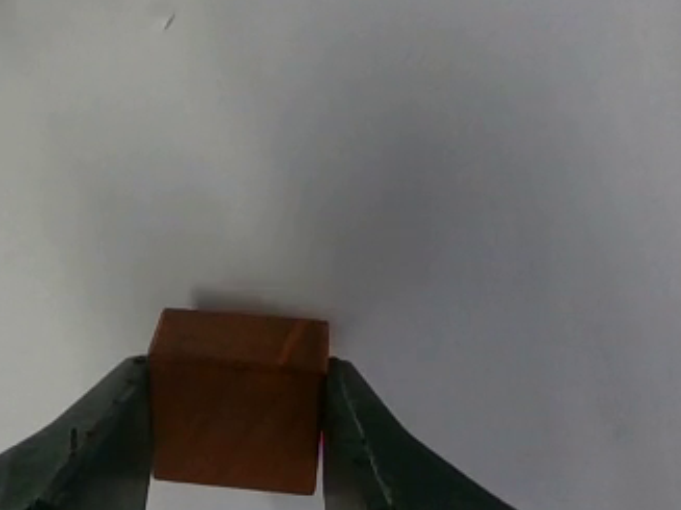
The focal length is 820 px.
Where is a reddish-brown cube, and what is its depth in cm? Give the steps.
Location: (238, 377)
Edge pixels: (226, 485), (243, 315)
Span in pixels = sqrt((243 - 226)**2 + (485 - 315)**2) = 171 px
Real span ~ 3.0 cm
Distance = focal length * real span / span in pixels = 820 * 3.0 / 171 = 14.4 cm
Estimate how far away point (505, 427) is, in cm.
16.3
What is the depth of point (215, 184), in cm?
13.9
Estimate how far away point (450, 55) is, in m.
0.123
